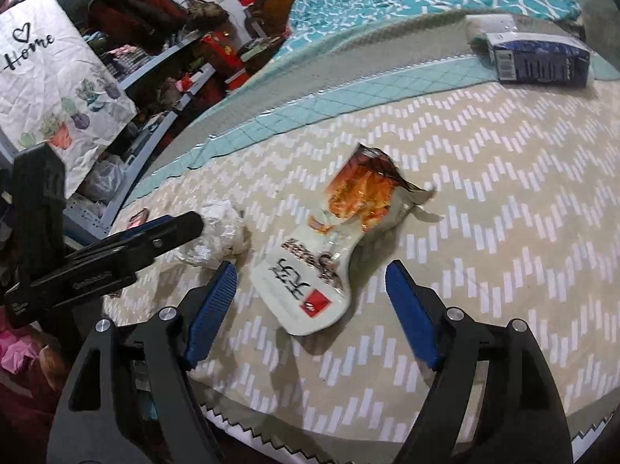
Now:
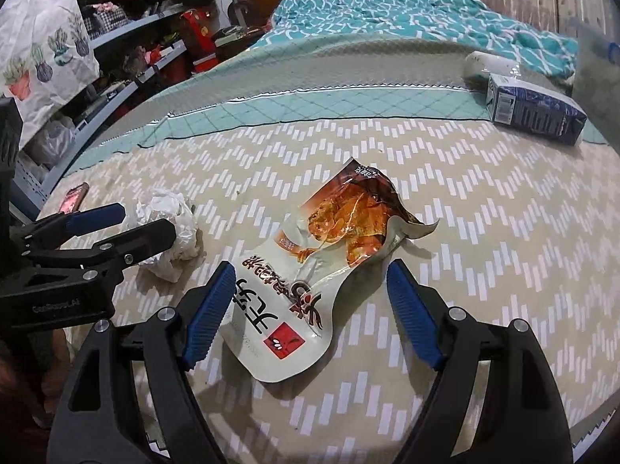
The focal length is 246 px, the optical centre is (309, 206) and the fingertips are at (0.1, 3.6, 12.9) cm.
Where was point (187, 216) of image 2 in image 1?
[231, 217]
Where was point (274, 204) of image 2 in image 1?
[306, 195]
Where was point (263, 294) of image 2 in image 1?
[298, 268]
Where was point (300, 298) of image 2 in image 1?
[326, 267]
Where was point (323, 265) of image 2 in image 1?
[343, 237]
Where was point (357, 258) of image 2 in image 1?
[369, 227]
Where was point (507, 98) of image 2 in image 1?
[504, 55]
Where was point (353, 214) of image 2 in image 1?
[363, 191]
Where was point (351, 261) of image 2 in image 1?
[366, 231]
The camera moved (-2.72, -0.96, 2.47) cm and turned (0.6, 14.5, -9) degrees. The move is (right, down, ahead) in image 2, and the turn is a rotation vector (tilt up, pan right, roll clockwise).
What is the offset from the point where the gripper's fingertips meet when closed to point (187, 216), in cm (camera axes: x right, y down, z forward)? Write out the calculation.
Match in image 1: (231, 217)
Lens distortion: too large to triangulate
Depth by eye ≈ 14.6 cm
Right of the camera ≈ -8.0 cm
Down from the camera ≈ 0.6 cm
From the fingertips = (right, down, depth) - fingertips = (-8.0, 0.6, 14.6) - (0.1, 3.6, 12.9) = (-8.1, -3.0, 1.7) cm
Between the fingers? no
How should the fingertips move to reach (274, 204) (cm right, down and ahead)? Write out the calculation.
Match in image 1: (306, 195)
Lens distortion: small
Without the rotation = (306, 195) rotated by (-0.6, -14.5, 9) degrees = (244, 192)
Disparity in x = 244 - 274 = -30 px
Pixels from centre = 244 - 309 = -65 px
Depth = (focal length × move right - pixels from centre × move ahead) / disparity = (246 × (-2.72) - (-65) × 2.47) / (-30) = (-669.12 - (-160.55)) / (-30) = -508.57 / (-30) = 17.0 cm
Right of the camera = (x - centre x) × depth / focal length = (274 - 309) × 17.0 / 246 = -2.4 cm
Down from the camera = (y - centre y) × depth / focal length = (204 - 206) × 17.0 / 246 = -0.1 cm
From the fingertips = (right, down, depth) - fingertips = (-2.4, -0.1, 17.0) - (0.1, 3.6, 12.9) = (-2.5, -3.7, 4.1) cm
Between the fingers? no
